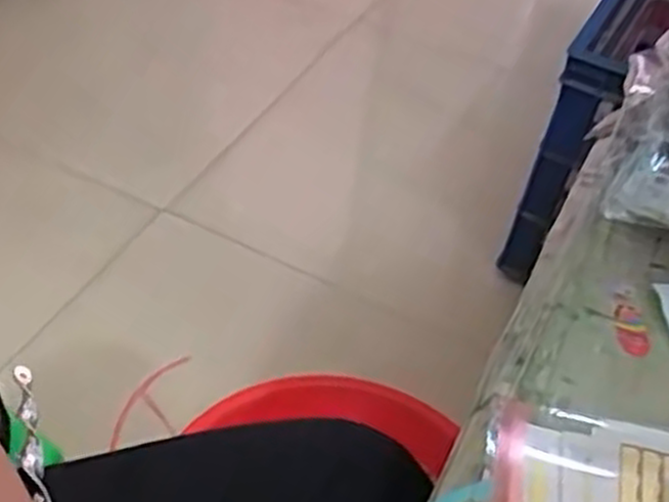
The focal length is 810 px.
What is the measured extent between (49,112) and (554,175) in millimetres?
925

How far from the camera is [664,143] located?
49.2 cm

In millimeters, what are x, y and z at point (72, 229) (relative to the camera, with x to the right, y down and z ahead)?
(-478, -38, 1441)

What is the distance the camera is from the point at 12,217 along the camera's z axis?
1441 mm

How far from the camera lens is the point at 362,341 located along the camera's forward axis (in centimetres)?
136.2

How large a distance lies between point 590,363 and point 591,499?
0.091 m

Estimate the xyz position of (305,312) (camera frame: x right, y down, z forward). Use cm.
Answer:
(-5.2, 10.6, 138.4)

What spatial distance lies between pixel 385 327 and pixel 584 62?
1.695ft

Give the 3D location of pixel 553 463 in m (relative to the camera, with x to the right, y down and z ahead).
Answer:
(0.093, 0.091, 0.349)

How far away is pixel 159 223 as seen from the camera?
142.9 cm

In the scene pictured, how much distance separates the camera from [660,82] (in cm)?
53.5

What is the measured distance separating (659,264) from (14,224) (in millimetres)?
1228

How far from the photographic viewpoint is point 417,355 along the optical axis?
4.396 feet

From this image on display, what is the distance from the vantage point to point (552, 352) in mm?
426

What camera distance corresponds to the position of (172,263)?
1.426 metres

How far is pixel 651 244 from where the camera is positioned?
1.624 feet
